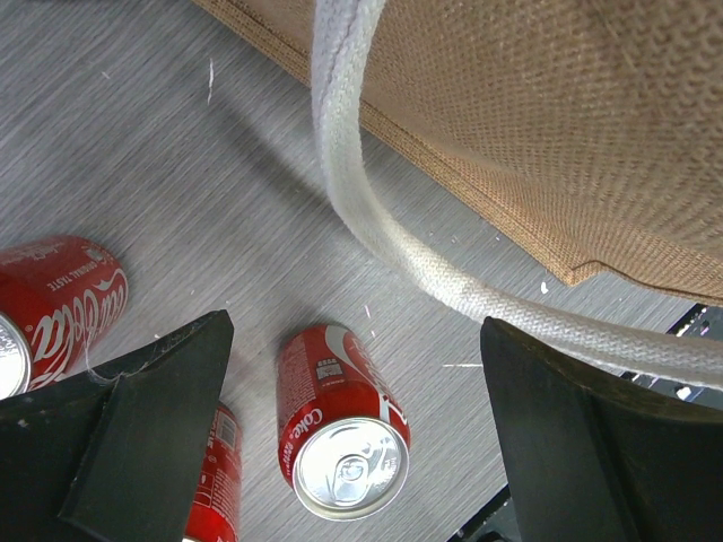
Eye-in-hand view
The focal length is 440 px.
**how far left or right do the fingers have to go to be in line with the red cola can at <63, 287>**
The lateral offset of the red cola can at <63, 287> from the gripper fingertips is 5.0in left.

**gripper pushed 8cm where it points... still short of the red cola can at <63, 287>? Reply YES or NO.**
NO

